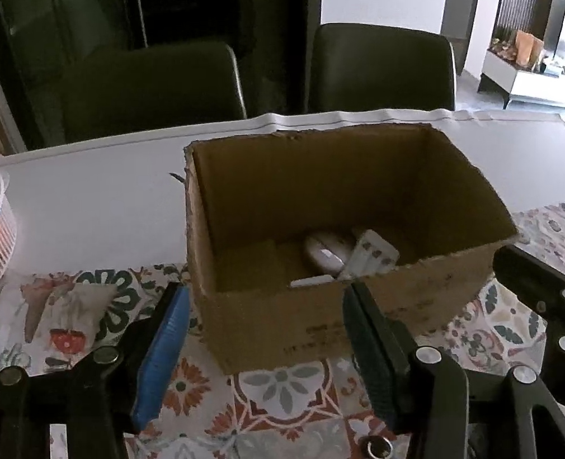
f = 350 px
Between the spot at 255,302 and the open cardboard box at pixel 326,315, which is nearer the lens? Pretty sure it's the spot at 255,302.
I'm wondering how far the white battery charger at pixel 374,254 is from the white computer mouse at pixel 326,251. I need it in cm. Roughly 4.9 cm.
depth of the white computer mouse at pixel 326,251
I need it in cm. Close to 34.9 cm.
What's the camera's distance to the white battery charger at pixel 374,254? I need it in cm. That's 34.3 cm.
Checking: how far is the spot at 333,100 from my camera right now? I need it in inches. It's roughly 29.3 in from the lens.
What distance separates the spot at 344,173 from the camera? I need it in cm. Depth: 32.0 cm.
